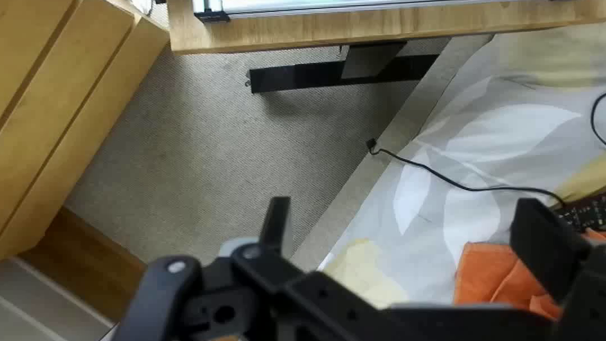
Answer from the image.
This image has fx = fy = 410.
<question>Give the depth of pixel column 143, row 230 relative to the camera. Round it.</question>
<answer>~56 inches</answer>
<question>Give the depth of pixel column 44, row 41 relative to the camera. Round it.</question>
<answer>~35 inches</answer>
<question>Give the depth of pixel column 273, row 190 relative to the camera. Round it.</question>
<answer>~54 inches</answer>
<question>Give the depth of pixel column 112, row 252 relative to the camera. Round it.</question>
<answer>~56 inches</answer>
<question>Give the depth of pixel column 539, row 175 relative to the camera. Round it.</question>
<answer>~26 inches</answer>
